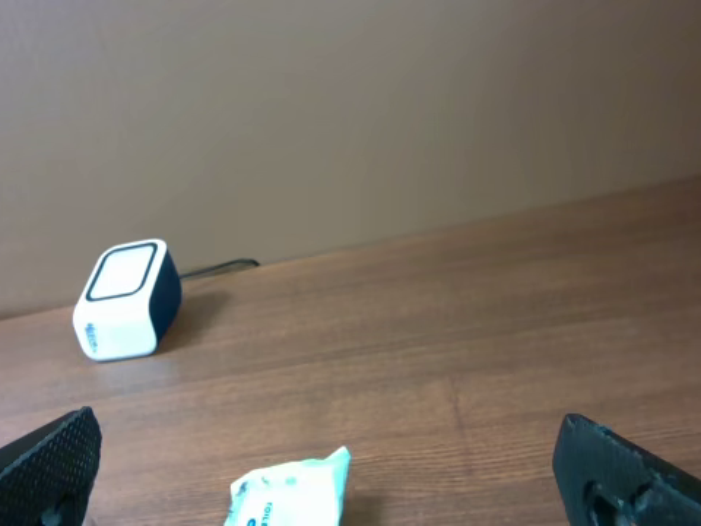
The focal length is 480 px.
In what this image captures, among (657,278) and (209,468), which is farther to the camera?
(657,278)

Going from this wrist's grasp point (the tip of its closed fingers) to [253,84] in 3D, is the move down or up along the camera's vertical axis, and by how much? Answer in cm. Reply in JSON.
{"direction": "up", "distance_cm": 24.0}

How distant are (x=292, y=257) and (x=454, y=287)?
24.0 centimetres

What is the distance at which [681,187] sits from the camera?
59.4 cm

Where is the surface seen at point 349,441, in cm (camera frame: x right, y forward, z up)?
(-0.1, 33.6, -12.7)

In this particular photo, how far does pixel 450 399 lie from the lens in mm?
354

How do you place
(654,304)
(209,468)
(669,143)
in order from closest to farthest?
(209,468) → (654,304) → (669,143)

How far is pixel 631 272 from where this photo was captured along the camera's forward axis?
455 mm

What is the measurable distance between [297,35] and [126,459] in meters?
0.447

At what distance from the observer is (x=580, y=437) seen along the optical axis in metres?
0.088

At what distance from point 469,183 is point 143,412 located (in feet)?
1.474

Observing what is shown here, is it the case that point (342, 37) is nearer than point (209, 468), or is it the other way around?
point (209, 468)

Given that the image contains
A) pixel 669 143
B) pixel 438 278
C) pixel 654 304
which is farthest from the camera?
pixel 669 143

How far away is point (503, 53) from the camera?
53.4 cm

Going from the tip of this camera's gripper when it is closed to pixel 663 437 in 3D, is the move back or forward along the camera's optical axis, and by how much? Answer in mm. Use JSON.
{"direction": "forward", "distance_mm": 197}

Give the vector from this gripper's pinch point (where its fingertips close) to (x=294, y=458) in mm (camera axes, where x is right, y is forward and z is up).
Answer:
(-35, 237, -103)

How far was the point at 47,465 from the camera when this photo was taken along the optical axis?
75 millimetres

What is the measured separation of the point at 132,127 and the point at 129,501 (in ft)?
1.362

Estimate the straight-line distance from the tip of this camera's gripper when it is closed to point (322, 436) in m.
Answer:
0.267

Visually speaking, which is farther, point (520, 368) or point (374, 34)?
point (374, 34)

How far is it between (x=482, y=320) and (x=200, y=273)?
390 millimetres

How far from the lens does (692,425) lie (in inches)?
11.63

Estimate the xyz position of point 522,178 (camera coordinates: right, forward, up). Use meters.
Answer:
(0.215, 0.604, 0.105)

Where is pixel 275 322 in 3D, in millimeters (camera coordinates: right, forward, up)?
(-80, 503, -63)

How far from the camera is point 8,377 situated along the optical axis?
510 mm

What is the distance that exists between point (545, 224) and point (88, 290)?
0.531 m

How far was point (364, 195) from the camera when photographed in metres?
0.604
